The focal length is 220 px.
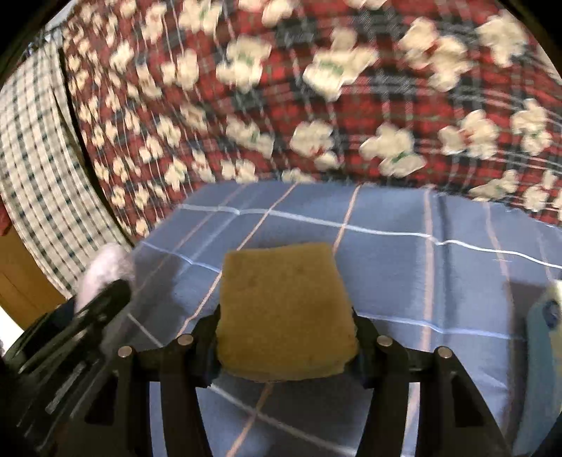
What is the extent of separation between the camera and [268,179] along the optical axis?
0.34 meters

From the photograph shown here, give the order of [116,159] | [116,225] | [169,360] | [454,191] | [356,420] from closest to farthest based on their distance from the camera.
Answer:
[169,360] → [356,420] → [454,191] → [116,159] → [116,225]

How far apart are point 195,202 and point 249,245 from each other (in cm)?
17.8

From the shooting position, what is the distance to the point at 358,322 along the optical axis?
0.09 m

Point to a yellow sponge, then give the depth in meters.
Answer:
[285,299], 0.091 meters

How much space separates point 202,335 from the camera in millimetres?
80

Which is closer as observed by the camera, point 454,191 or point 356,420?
point 356,420

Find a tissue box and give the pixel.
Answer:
(548,316)

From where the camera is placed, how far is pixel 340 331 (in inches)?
3.09

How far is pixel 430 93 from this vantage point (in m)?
0.14

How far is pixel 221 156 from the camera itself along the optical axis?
0.34m

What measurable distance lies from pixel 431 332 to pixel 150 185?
610mm

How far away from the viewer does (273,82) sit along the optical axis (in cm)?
19.4

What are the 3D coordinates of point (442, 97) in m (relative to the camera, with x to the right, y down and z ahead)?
(0.157, -0.144, 0.133)

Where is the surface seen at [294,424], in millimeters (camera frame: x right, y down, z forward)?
(6, 108, 94)

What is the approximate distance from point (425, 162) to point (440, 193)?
0.163 ft

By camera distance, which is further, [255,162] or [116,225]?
[116,225]

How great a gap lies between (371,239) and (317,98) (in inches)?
6.29

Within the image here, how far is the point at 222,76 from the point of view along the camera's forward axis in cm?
20.3
